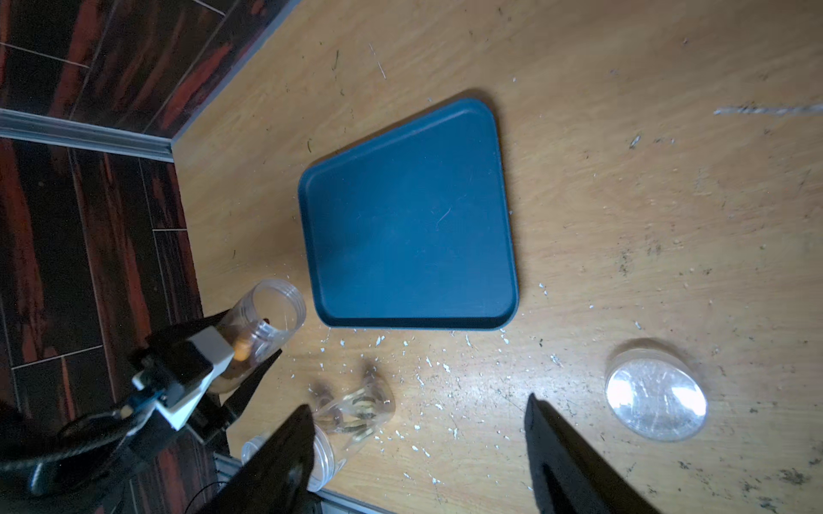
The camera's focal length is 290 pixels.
- Fingertips to the blue tray at pixel 404,211: how far? Answer in a sentence.
- I estimate 10.7 in.
